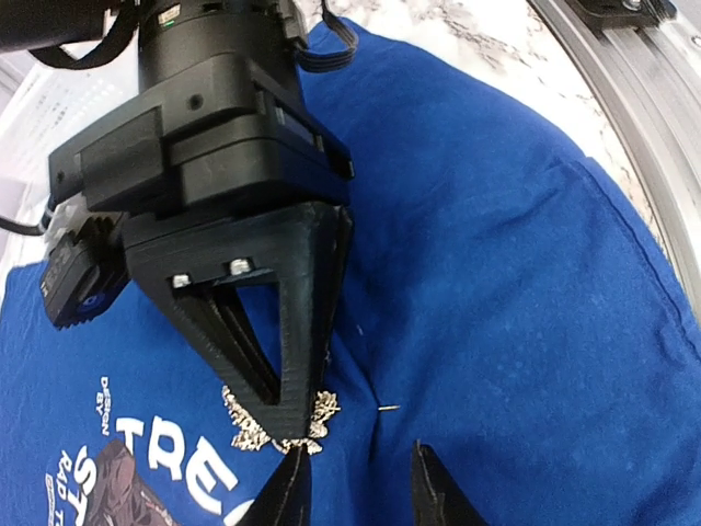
Q: When the white lettering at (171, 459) is moved to the T-shirt at (515, 309), does it go right or left in the photo? Answer in JSON.
A: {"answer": "right"}
Q: which way from the glittery gold-toned metal brooch is the gripper in the image, left or right? Answer in JSON.
A: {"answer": "right"}
Q: Does 20 millimetres of forward motion overshoot the glittery gold-toned metal brooch, in terms of where the gripper's fingertips end up? Answer in JSON.
A: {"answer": false}
Q: From the T-shirt at (515, 309), is the white lettering down or up in the frame? Answer in JSON.
A: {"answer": "down"}
